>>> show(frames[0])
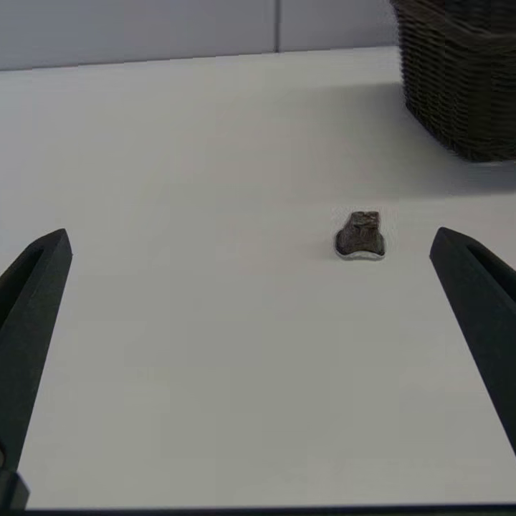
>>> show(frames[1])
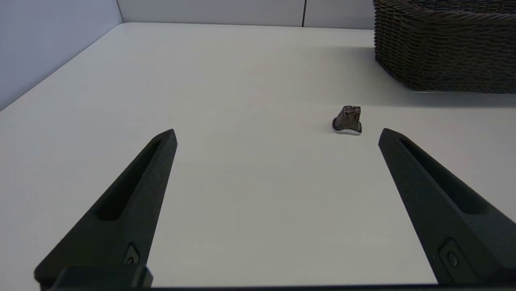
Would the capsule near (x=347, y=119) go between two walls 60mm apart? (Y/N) Y
